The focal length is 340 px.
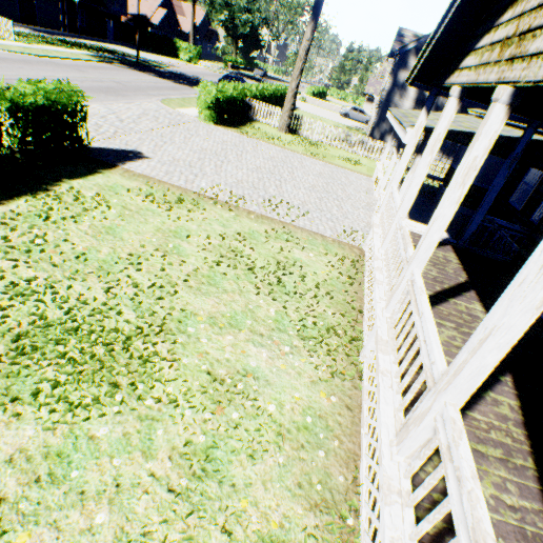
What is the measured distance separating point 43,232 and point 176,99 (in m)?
19.0

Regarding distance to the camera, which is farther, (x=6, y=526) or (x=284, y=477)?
(x=284, y=477)

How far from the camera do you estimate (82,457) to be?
3769mm

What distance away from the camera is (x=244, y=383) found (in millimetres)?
5039

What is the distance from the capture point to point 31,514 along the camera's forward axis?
3271mm

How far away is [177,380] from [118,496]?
5.09 ft

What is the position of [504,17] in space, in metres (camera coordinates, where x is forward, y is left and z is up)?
(4.46, -3.18, 3.45)

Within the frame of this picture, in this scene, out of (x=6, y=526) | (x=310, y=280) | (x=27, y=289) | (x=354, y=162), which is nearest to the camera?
(x=6, y=526)

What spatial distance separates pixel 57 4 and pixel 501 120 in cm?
5099

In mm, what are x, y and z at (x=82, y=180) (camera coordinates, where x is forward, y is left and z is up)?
(9592, 5056, 2446)

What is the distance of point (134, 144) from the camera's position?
13.3 metres

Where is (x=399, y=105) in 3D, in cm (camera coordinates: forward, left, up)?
(2695, -1042, 1338)

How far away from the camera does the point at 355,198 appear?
14.6 metres

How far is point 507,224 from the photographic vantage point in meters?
8.88

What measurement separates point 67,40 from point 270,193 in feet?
117

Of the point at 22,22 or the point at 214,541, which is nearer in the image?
the point at 214,541

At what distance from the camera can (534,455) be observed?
3792mm

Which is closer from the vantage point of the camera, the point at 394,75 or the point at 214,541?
the point at 214,541

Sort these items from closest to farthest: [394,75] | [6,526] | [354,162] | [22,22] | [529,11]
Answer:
1. [6,526]
2. [529,11]
3. [354,162]
4. [394,75]
5. [22,22]

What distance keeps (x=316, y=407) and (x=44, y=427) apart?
3.37 m

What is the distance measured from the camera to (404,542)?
2.64 metres

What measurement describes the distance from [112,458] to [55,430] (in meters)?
0.74

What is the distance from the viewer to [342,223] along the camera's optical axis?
38.2 feet
